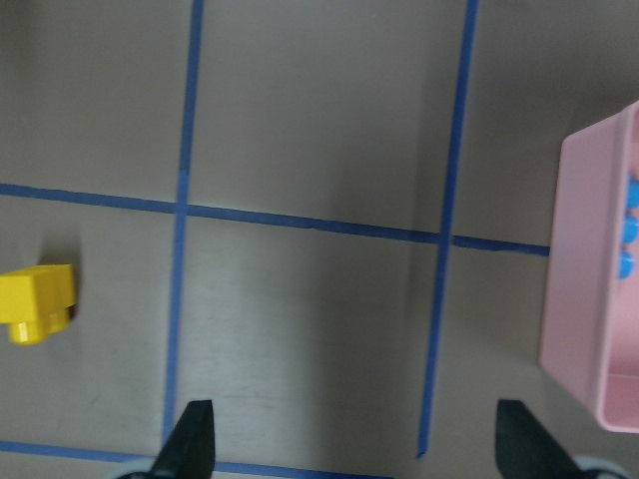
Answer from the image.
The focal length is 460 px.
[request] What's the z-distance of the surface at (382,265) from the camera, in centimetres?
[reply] Around 42.5 centimetres
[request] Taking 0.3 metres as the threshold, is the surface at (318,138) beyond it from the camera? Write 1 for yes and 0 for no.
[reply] 1
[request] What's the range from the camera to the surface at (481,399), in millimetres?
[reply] Around 438 millimetres
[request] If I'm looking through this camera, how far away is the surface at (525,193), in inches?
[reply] Around 16.7 inches
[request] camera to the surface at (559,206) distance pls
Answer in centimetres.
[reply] Around 41.5 centimetres
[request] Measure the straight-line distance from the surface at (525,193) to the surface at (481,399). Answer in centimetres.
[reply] Around 19.8 centimetres
